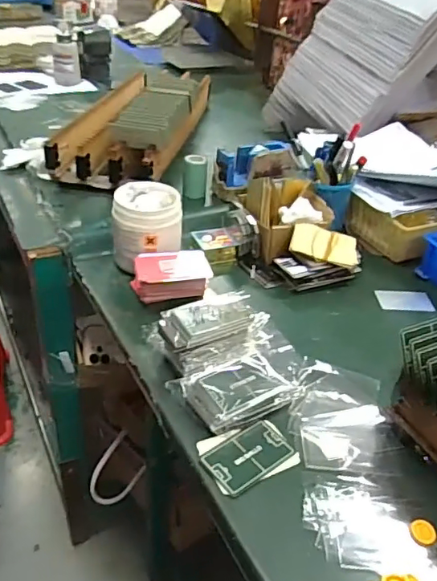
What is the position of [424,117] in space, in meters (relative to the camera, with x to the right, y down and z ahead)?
(0.417, -0.350, 1.070)

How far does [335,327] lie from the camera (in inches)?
26.88

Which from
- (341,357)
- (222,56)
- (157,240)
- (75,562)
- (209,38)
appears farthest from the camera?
(209,38)

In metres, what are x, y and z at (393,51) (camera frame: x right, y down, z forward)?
(0.312, -0.426, 0.945)

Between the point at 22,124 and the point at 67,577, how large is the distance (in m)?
0.99

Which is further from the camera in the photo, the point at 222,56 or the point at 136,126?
the point at 222,56

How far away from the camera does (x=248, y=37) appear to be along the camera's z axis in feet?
5.00

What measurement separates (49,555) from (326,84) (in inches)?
45.83

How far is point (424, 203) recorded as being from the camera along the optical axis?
81.0 centimetres

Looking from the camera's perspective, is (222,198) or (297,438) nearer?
(297,438)

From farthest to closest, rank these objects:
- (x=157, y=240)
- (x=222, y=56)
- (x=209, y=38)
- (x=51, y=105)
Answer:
(x=209, y=38) → (x=222, y=56) → (x=51, y=105) → (x=157, y=240)

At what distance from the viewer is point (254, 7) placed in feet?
4.81

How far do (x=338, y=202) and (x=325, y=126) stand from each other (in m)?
0.29

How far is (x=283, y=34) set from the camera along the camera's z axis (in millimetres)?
1366

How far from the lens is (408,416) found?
521 mm

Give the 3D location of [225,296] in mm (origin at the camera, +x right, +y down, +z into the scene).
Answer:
(9, 8, 701)

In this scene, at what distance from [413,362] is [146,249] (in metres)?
0.38

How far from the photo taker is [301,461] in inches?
19.45

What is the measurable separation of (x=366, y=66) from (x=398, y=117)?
0.453 feet

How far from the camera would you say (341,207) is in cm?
83.7

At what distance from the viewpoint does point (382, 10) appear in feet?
3.21

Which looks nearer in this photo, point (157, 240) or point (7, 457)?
point (157, 240)

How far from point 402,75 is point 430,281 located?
1.332 feet
